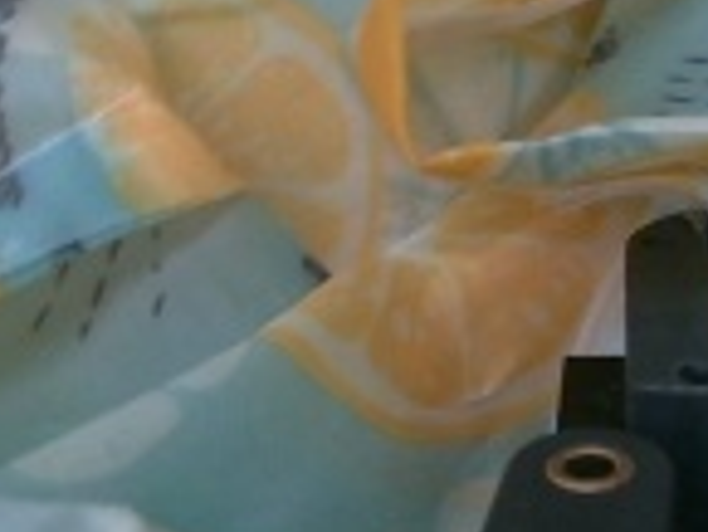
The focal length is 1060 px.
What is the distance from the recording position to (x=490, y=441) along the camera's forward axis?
103mm

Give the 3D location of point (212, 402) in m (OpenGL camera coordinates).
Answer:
(-0.012, -0.012, -0.100)

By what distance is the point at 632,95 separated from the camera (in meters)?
0.104

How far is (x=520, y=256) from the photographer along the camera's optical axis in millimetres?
101

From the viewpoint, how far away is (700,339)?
0.080m

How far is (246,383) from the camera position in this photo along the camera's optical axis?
99 mm

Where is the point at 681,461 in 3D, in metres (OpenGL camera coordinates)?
(0.024, -0.014, -0.075)

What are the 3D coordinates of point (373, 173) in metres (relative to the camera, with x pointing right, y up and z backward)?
(0.002, 0.009, -0.102)

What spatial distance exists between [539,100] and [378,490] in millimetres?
42

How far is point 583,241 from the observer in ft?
0.337

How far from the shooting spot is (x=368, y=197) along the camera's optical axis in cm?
10.1

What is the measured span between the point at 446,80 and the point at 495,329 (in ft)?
0.081

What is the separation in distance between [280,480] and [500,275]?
0.089ft

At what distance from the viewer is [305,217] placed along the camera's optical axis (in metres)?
0.109

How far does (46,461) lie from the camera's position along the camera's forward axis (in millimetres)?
101
